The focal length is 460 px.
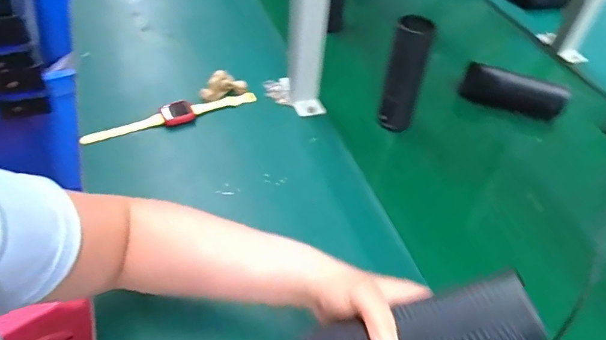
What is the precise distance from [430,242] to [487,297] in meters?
0.485

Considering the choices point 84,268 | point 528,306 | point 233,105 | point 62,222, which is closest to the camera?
point 528,306

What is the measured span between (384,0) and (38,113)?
3.186ft

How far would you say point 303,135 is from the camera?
652 millimetres

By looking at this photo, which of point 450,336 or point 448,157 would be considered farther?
point 448,157

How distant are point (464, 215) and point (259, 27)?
23.53 inches

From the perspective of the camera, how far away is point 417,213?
754mm

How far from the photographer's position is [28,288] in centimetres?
30.8

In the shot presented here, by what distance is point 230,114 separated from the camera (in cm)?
67.1

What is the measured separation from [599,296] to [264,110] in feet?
1.947

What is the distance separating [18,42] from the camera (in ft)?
2.108

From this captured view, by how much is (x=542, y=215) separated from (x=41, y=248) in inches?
27.93

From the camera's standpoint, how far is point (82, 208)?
0.369m

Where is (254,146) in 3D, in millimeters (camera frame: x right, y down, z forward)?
(-66, -32, 628)

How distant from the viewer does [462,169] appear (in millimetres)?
751

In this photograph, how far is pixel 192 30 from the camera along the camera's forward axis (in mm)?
932

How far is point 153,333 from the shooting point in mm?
515

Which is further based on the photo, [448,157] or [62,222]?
[448,157]

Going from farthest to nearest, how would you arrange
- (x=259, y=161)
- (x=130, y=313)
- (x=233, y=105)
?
1. (x=233, y=105)
2. (x=259, y=161)
3. (x=130, y=313)

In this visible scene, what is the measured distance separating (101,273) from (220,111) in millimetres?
346

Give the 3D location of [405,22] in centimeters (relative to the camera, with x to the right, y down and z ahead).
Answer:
(13.5, -19.6, 59.7)

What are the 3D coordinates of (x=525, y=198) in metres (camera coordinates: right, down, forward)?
(0.368, 0.047, 0.743)

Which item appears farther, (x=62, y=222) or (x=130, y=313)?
(x=130, y=313)
